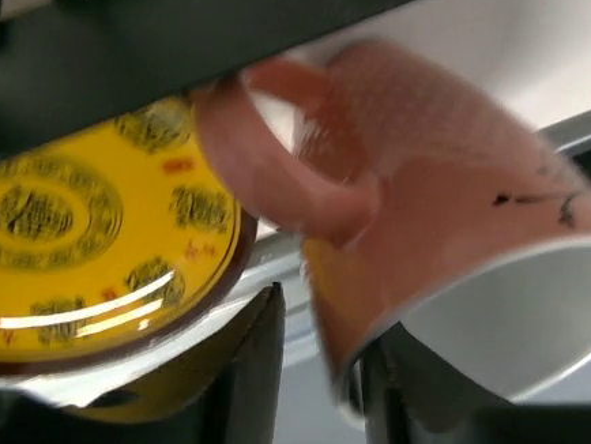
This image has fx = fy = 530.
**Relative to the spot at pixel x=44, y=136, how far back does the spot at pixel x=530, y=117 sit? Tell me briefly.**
About 12.6 cm.

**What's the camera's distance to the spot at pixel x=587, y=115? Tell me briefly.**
Looks like 22.7 cm.

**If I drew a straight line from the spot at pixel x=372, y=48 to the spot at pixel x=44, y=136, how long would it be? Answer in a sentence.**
That's roughly 10.6 cm.

